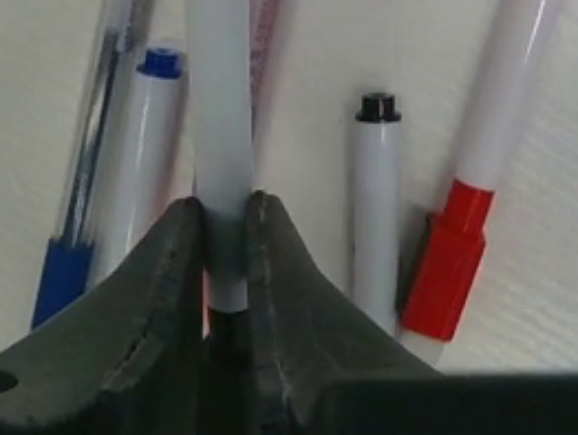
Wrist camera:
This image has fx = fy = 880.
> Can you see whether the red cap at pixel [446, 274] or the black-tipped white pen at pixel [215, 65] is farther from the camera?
The red cap is the more distant one.
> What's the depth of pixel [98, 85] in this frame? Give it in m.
0.19 metres or so.
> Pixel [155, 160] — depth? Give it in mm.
Roughly 187 millimetres from the viewpoint.
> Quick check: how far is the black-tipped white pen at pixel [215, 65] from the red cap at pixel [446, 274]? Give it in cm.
Somewhere around 8 centimetres.
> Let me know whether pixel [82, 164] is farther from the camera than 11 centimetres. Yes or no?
Yes.
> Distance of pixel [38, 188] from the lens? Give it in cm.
Roughly 20 centimetres from the viewpoint.
